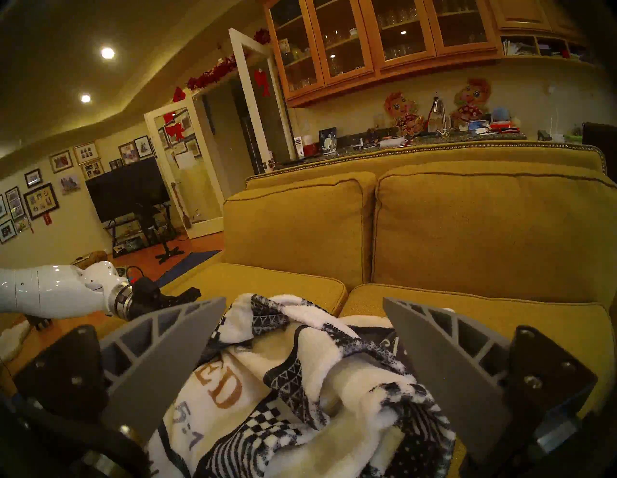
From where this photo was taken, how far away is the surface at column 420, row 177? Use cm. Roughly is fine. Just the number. 56
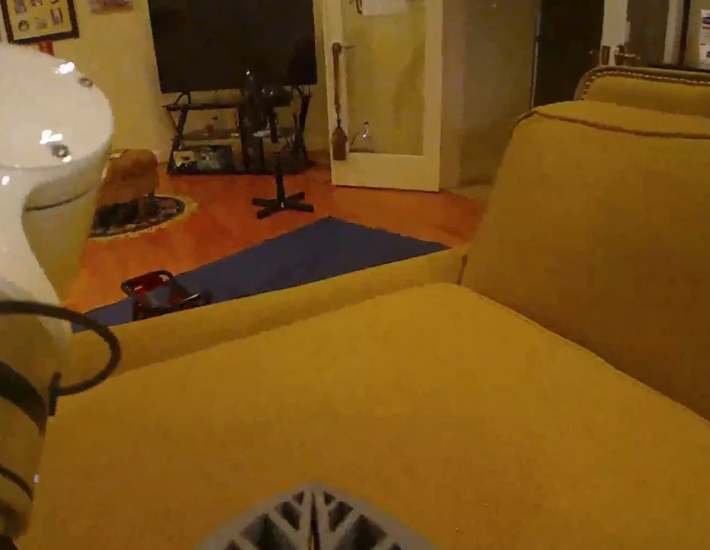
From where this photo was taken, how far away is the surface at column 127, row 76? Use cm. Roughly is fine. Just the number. 455
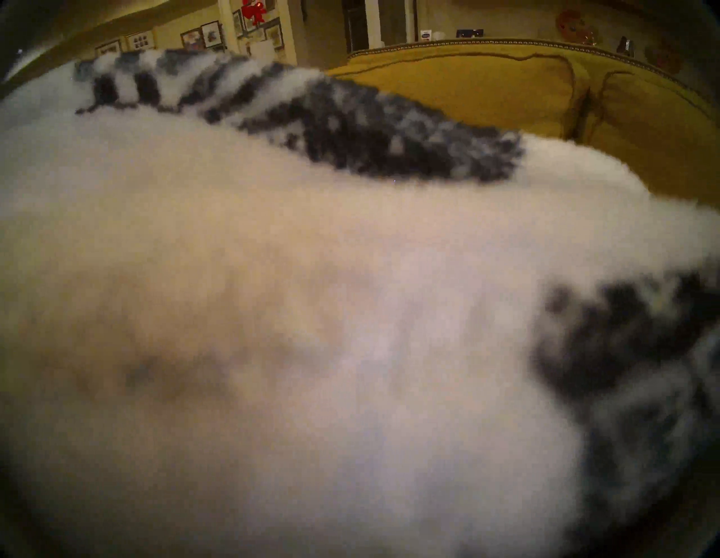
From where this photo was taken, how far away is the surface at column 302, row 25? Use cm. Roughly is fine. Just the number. 259
